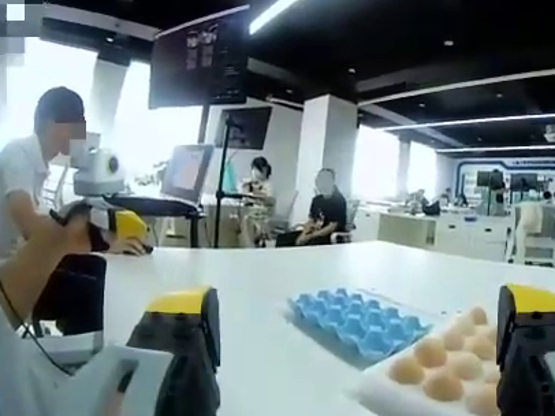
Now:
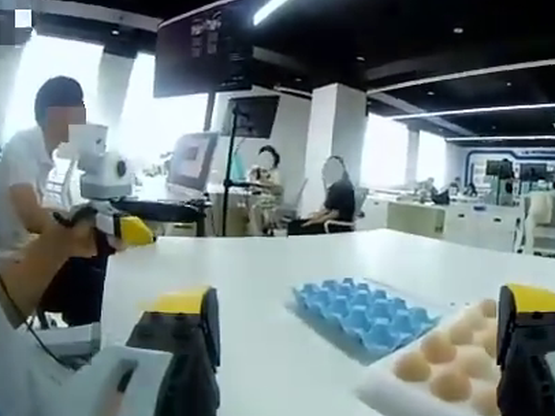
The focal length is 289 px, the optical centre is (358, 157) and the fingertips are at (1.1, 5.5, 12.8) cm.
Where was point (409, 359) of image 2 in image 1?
[403, 364]
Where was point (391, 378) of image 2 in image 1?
[386, 381]
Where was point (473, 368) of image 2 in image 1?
[464, 371]
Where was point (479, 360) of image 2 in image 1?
[469, 364]
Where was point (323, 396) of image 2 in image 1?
[321, 399]
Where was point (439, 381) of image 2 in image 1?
[432, 383]
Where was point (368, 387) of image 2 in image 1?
[364, 390]
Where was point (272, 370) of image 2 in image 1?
[271, 375]
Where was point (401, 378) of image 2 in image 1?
[396, 381]
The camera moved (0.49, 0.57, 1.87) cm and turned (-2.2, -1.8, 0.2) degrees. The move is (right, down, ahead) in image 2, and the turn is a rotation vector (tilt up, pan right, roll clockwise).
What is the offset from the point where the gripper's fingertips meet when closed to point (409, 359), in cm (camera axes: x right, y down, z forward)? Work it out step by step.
Same point in image 1: (403, 364)
Lens distortion: too large to triangulate
Estimated depth ≈ 25.9 cm
Right of the camera ≈ 5.7 cm
Down from the camera ≈ 22.4 cm
Offset = (right, down, depth) - fingertips = (5.7, 22.4, 25.9) - (1.1, 5.5, 12.8) = (4.6, 16.9, 13.1) cm
If I closed now, would that point be between the fingertips? no
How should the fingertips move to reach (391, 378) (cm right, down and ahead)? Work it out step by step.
Same point in image 1: (386, 381)
Lens distortion: too large to triangulate
Estimated depth ≈ 23.2 cm
Right of the camera ≈ 3.5 cm
Down from the camera ≈ 22.7 cm
Offset = (right, down, depth) - fingertips = (3.5, 22.7, 23.2) - (1.1, 5.5, 12.8) = (2.4, 17.2, 10.4) cm
If I closed now, would that point be between the fingertips? no
